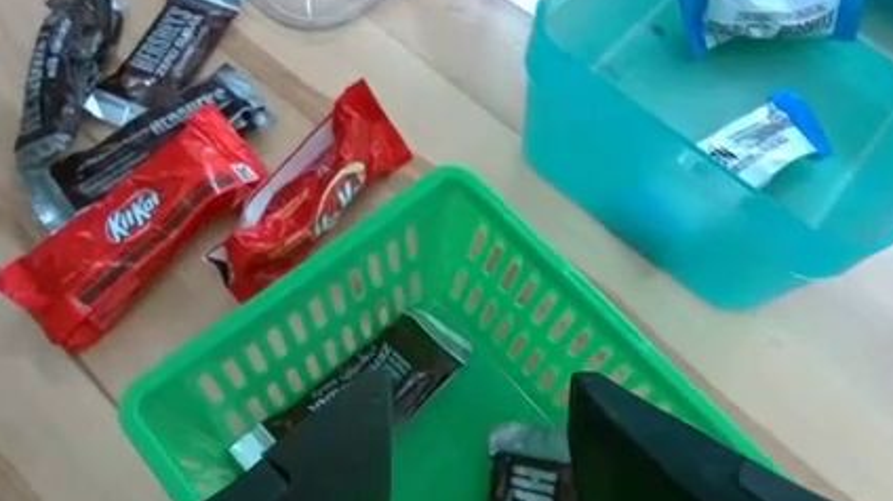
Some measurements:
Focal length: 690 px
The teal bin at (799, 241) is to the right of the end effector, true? yep
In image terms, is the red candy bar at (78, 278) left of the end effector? yep
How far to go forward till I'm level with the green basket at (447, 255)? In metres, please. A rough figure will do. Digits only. 0.11
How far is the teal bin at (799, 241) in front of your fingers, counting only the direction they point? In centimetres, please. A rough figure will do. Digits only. 9
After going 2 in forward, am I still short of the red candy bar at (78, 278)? yep
